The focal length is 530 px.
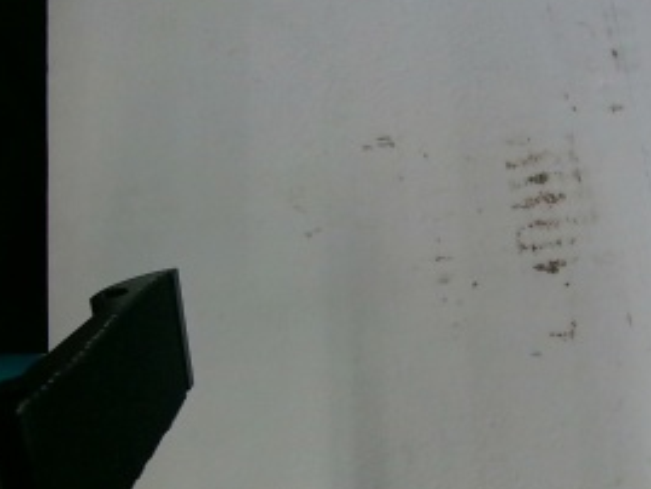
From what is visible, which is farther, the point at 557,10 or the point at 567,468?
the point at 557,10

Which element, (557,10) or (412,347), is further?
(557,10)

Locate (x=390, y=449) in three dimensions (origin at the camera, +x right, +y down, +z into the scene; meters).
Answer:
(0.030, 0.095, 0.239)

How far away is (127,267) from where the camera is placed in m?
0.258

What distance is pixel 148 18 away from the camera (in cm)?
28.1

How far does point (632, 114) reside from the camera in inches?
10.52

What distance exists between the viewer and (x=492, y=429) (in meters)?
0.240

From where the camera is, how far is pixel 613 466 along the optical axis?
0.235 metres

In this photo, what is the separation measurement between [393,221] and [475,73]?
0.092 metres

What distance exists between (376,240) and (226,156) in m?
0.085

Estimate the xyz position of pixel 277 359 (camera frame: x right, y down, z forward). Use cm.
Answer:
(-2.2, 5.4, 24.8)

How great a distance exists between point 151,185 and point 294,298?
0.089 m

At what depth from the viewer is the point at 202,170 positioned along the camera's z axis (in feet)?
0.872

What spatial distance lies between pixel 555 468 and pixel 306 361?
12.8 centimetres

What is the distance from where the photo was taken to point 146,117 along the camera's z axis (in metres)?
0.271

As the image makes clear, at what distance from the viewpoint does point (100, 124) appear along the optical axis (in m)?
0.271

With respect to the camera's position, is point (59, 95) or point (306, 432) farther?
point (59, 95)

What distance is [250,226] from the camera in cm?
26.0

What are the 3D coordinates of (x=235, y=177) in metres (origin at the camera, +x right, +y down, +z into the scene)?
(-0.043, -0.033, 0.265)

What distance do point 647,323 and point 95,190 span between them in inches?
11.02

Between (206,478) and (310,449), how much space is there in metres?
0.048
